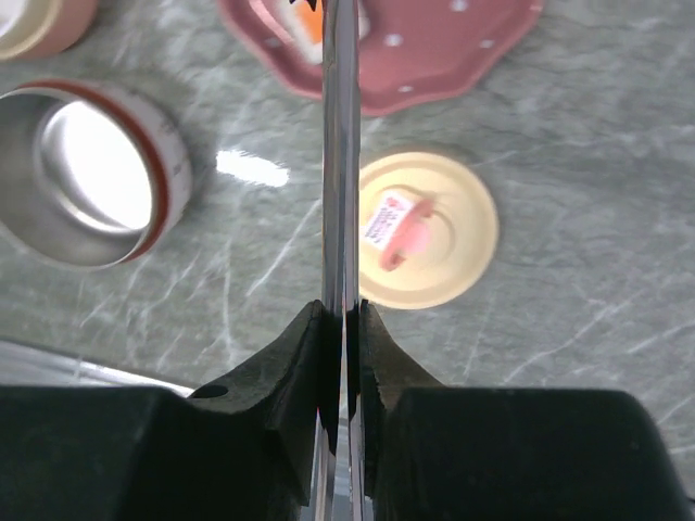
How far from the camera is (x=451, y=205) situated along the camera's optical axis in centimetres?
29.0

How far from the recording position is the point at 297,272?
0.331 metres

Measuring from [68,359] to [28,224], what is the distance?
0.518ft

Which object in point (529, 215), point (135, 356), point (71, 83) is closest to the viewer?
point (71, 83)

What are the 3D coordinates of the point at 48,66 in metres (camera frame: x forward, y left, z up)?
(0.277, 0.201, 0.125)

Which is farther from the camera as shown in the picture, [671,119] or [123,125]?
[671,119]

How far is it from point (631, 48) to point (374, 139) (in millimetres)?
164

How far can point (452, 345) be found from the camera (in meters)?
0.352

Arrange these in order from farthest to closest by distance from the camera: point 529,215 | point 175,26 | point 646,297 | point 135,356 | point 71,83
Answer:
1. point 135,356
2. point 646,297
3. point 529,215
4. point 175,26
5. point 71,83

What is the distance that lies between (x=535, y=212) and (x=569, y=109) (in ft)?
0.230

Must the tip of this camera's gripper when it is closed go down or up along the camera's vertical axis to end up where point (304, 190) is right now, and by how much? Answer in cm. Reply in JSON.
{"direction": "up", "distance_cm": 6.6}

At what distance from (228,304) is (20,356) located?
20.8cm

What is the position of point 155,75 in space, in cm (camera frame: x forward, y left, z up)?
(27.6, 13.0, 11.9)

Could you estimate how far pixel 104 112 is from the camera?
23.6cm

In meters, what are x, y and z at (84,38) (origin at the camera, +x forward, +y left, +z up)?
(0.269, 0.173, 0.140)

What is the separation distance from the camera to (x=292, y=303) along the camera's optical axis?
343 millimetres

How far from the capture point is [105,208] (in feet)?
1.024

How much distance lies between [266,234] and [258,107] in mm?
90

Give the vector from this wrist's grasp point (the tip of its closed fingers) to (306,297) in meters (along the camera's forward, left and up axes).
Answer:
(0.191, 0.033, -0.013)

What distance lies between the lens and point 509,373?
361 millimetres

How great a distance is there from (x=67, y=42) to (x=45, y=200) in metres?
0.107

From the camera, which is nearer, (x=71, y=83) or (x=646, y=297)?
(x=71, y=83)

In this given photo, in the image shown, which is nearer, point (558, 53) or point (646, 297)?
point (558, 53)

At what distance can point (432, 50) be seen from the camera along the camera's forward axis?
25.3 centimetres

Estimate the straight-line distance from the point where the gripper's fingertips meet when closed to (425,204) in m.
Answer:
0.153

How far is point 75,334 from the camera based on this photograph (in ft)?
1.209

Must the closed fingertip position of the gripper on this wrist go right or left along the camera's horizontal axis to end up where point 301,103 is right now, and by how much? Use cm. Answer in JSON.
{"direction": "left", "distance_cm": 3.0}
